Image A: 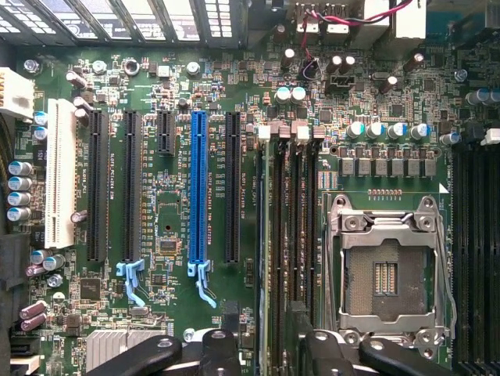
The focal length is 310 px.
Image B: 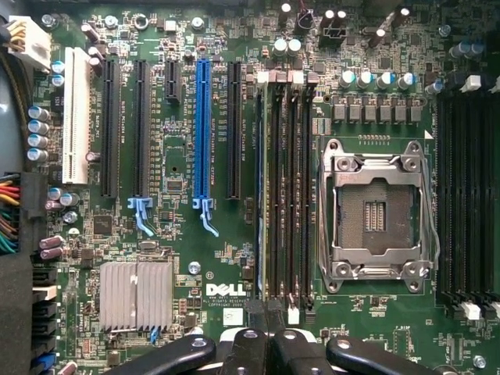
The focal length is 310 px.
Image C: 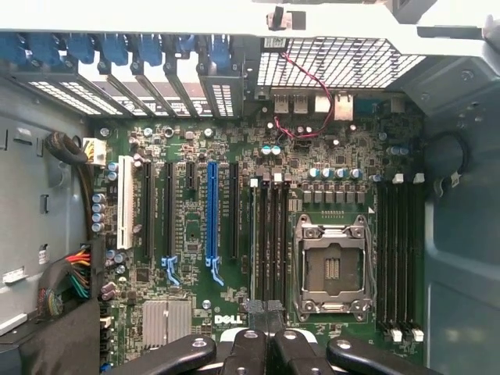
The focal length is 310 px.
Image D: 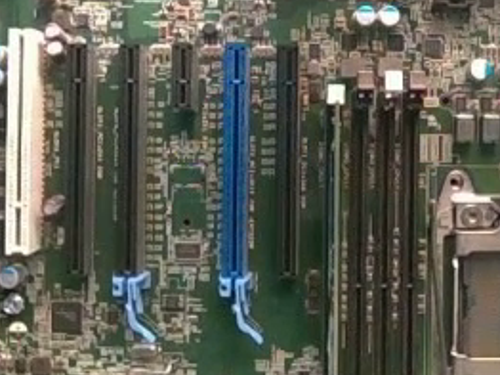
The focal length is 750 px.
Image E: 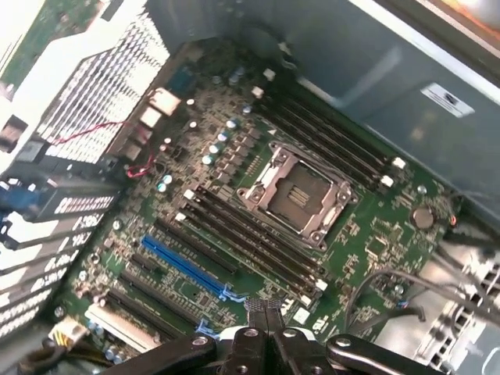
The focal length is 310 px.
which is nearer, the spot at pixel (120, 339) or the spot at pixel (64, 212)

spot at pixel (64, 212)

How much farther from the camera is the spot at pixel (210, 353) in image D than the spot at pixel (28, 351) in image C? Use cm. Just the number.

12.8

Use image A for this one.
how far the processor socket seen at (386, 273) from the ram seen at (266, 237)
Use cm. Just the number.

8.4

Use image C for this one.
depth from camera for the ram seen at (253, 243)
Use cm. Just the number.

29.5

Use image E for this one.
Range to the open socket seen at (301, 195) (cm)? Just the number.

30.3

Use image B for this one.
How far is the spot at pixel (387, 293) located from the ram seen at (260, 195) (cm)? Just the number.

11.1

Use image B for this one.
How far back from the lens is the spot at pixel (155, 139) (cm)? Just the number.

20.9

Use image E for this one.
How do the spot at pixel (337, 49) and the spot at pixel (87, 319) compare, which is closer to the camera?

spot at pixel (337, 49)

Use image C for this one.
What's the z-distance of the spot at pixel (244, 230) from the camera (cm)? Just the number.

30.0

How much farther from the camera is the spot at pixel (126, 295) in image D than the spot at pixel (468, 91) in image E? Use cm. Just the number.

12.5

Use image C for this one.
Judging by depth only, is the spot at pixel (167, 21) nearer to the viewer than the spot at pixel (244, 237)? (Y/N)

Y

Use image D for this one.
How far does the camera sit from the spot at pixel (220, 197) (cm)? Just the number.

30.7

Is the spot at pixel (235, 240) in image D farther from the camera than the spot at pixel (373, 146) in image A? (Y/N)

Y

